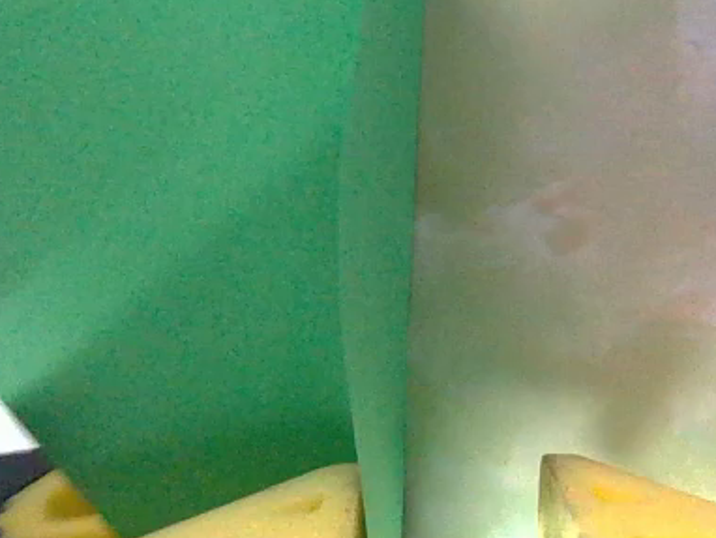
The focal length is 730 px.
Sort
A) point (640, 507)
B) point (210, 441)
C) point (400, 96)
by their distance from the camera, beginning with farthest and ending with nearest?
point (210, 441) > point (400, 96) > point (640, 507)

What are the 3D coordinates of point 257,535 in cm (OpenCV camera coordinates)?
(-1.0, 2.6, 7.6)

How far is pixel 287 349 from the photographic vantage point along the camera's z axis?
122mm

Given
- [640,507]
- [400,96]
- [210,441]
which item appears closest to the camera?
[640,507]

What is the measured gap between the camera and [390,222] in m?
0.106

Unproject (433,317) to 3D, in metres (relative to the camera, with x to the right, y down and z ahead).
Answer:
(0.013, 0.008, 0.119)

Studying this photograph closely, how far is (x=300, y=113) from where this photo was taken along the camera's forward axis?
11.1 centimetres

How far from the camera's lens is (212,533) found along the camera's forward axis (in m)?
0.077

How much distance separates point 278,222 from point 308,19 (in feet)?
0.103

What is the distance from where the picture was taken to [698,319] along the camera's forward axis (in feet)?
0.273

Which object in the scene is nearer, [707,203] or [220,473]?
[707,203]

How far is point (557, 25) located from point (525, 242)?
30 millimetres

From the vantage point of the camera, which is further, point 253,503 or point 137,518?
point 137,518

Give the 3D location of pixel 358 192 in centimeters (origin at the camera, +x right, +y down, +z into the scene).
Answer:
(0.0, -1.0, 9.7)

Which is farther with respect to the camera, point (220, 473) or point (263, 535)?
point (220, 473)

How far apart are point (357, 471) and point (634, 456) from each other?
0.037 meters

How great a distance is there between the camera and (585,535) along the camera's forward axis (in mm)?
71

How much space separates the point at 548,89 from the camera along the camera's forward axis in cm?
9.0

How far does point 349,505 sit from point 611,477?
0.030m

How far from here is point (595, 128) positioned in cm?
8.6

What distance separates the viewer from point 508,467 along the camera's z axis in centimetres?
11.6

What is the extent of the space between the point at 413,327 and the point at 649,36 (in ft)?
0.207
